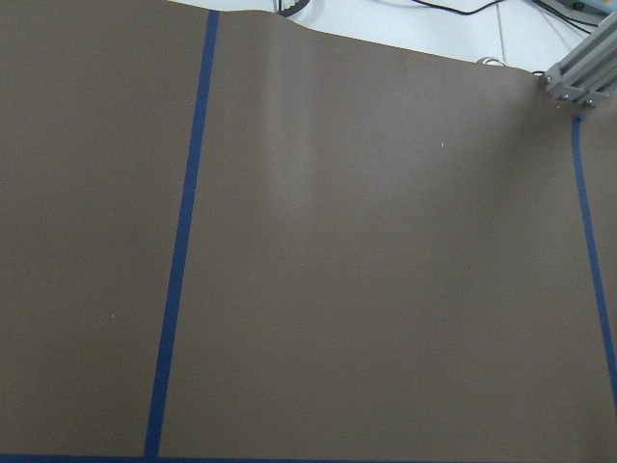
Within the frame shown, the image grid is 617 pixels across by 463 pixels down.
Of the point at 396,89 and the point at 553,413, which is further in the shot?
the point at 396,89

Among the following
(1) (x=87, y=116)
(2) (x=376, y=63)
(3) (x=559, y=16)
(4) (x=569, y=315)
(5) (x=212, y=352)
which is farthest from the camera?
(3) (x=559, y=16)

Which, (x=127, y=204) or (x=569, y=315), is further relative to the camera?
(x=569, y=315)

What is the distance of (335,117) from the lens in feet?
1.42

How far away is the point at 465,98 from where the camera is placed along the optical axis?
0.47m

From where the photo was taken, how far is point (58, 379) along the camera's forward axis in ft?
1.02

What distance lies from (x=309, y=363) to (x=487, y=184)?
0.25 m

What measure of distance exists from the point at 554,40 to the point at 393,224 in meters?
0.50

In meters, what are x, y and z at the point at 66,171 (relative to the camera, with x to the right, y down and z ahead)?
(-0.194, -0.050, 0.358)

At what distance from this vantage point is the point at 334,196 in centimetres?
40.5

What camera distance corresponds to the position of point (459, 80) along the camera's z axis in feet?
1.58

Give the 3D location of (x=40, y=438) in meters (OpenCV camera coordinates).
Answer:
(-0.180, 0.138, 0.299)

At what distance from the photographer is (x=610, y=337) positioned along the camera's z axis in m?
0.42

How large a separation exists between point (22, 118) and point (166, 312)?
19.9cm

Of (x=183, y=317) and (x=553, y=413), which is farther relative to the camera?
(x=553, y=413)

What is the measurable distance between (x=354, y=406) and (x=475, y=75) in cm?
36.7

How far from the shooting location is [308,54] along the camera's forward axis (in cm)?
44.5

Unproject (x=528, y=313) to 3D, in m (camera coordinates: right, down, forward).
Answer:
(0.204, 0.074, 0.413)

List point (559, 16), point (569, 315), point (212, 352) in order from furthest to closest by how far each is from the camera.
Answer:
point (559, 16) > point (569, 315) > point (212, 352)

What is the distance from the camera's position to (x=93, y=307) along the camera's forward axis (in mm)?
332

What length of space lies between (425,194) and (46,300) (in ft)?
1.09

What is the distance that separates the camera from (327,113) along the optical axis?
431 mm

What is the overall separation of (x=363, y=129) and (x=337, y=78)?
0.06 meters
